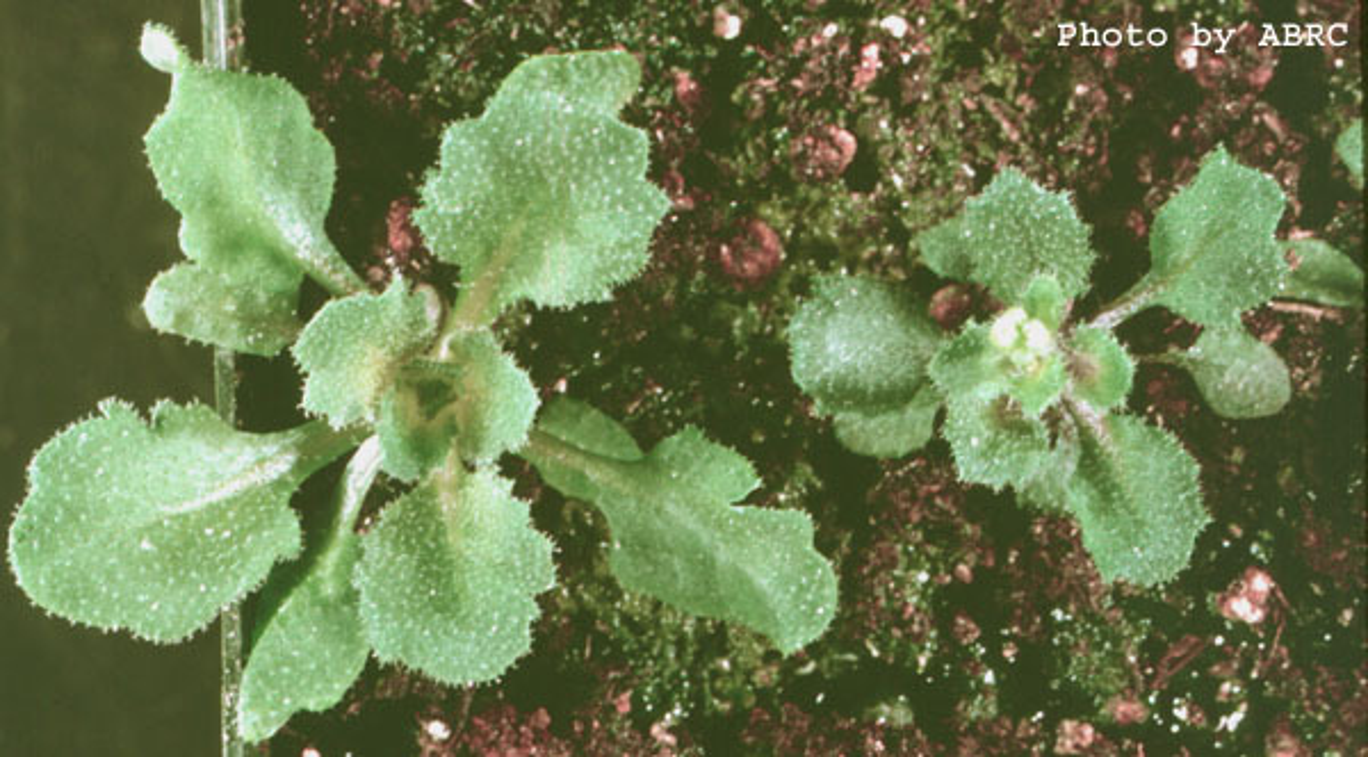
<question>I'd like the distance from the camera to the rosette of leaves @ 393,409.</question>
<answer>0.095 m</answer>
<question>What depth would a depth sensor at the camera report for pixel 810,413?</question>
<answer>0.105 m</answer>
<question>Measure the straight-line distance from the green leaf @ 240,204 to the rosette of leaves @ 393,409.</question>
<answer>0.013 m</answer>
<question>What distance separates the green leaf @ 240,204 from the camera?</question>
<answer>0.099 m</answer>
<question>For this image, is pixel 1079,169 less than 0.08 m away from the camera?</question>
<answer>no</answer>
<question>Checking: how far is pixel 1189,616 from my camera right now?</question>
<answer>0.107 m</answer>
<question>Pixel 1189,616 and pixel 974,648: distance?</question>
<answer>0.012 m</answer>
